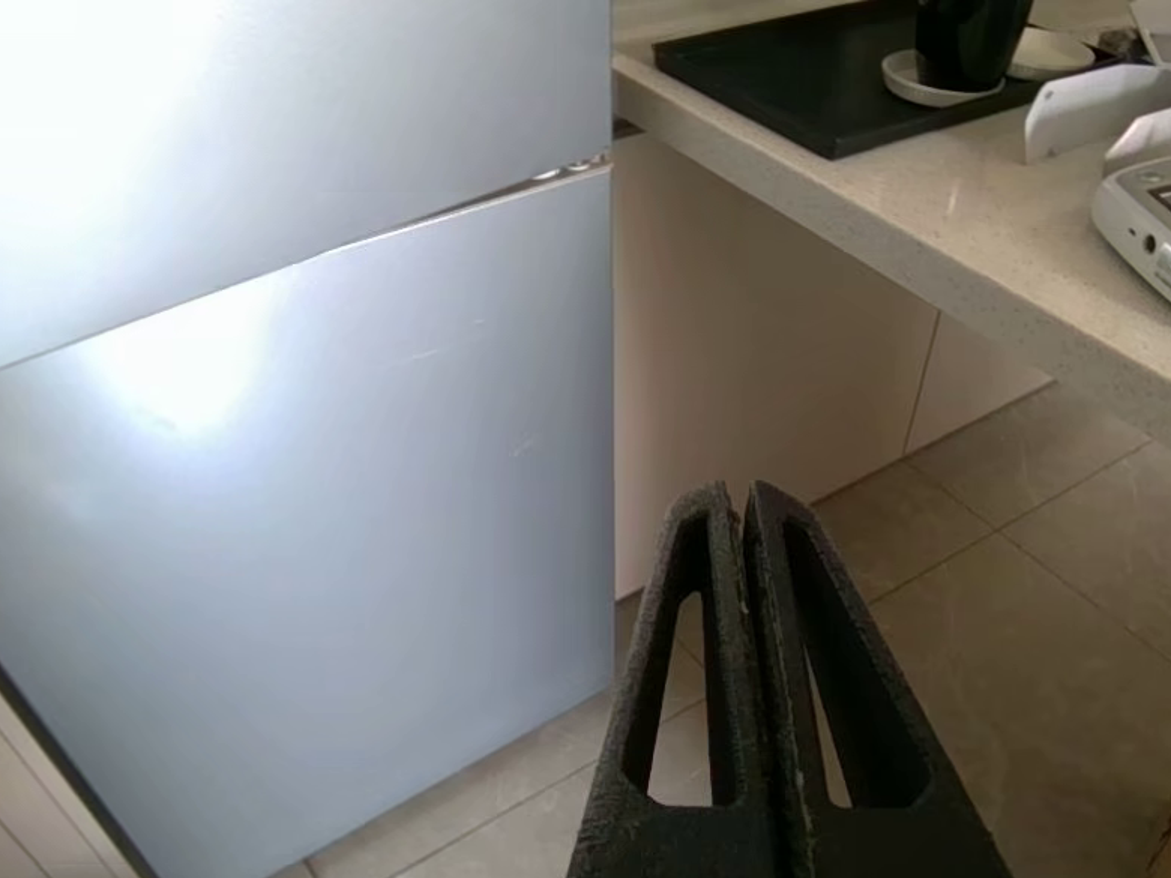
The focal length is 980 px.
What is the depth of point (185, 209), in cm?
67.7
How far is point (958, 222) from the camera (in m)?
0.68
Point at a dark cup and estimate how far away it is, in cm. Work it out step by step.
Location: (970, 50)
Edges: (916, 46), (1017, 46)
Size in the image = 1017 − 916 = 101 px
Physical size ≈ 7.9 cm
Depth = focal length × physical size ÷ size in the image = 980 × 7.9 ÷ 101 = 76.7 cm
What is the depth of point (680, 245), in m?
1.08
